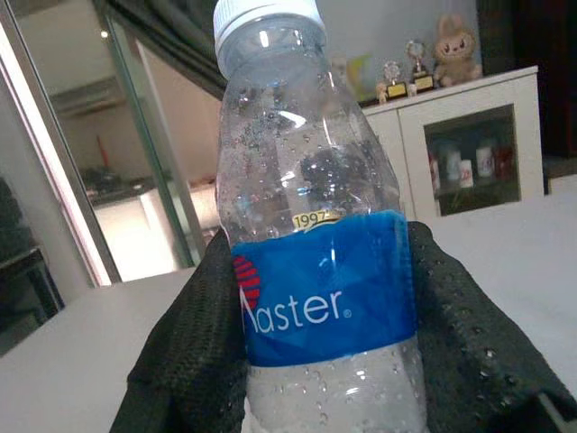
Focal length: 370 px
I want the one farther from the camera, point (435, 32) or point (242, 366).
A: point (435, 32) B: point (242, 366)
A
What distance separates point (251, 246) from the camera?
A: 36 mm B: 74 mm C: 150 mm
B
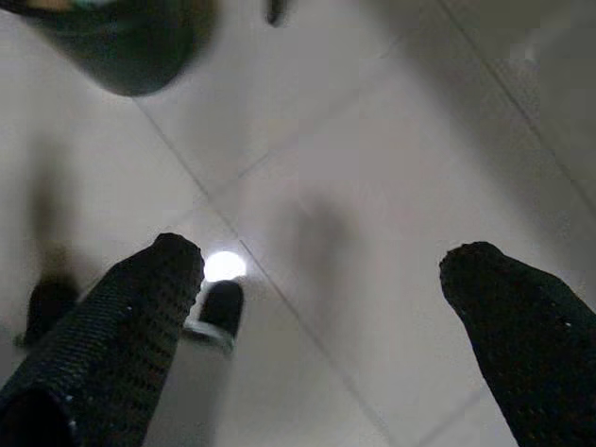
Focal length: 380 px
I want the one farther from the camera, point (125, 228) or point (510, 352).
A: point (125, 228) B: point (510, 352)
A
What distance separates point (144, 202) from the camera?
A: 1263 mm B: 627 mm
B
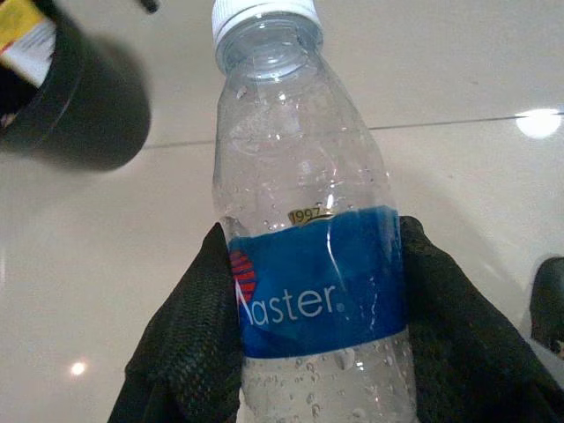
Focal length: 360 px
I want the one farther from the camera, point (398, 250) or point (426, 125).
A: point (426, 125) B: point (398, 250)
A
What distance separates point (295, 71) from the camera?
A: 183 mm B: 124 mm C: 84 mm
C
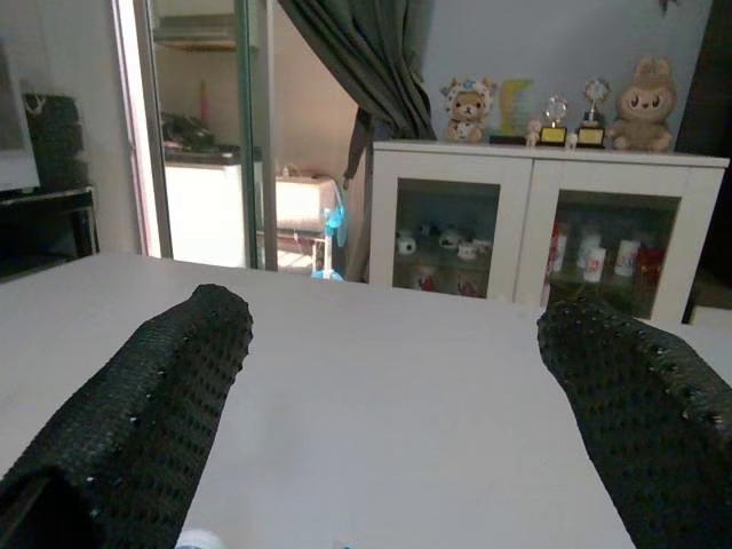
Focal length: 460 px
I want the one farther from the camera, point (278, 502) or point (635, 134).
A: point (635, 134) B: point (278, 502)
A
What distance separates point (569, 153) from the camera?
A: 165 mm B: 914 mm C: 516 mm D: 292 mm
B
